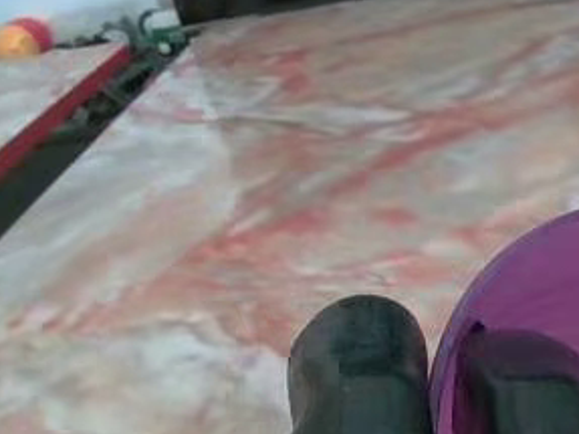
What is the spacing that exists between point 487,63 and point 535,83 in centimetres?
6.6

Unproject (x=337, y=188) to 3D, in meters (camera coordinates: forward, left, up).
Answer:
(0.472, -0.028, 0.016)

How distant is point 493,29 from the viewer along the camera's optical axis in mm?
684

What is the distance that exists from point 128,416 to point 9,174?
472mm

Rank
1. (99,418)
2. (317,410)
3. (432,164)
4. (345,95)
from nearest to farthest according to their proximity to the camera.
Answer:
(317,410) → (99,418) → (432,164) → (345,95)

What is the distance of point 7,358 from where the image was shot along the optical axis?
392 millimetres

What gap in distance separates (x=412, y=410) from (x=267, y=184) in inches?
16.93

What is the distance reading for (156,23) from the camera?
156.9 cm

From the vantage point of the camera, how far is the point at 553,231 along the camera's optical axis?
0.108m

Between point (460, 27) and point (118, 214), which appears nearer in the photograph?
point (118, 214)

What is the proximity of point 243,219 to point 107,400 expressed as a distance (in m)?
0.154

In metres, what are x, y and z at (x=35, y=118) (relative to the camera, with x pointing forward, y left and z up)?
(0.780, 0.234, 0.090)

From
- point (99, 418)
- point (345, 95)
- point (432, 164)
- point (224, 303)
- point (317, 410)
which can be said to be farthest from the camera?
point (345, 95)

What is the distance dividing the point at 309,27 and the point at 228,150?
31.0cm

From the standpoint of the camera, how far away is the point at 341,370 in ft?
0.273

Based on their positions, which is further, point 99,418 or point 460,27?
point 460,27

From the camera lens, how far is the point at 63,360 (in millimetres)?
377

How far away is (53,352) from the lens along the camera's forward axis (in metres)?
0.387

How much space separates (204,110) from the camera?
26.43 inches

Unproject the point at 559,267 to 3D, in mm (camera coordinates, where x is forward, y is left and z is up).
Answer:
(112, -38, -7)

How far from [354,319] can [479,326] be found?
1.9 centimetres

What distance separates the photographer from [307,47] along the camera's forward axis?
771mm
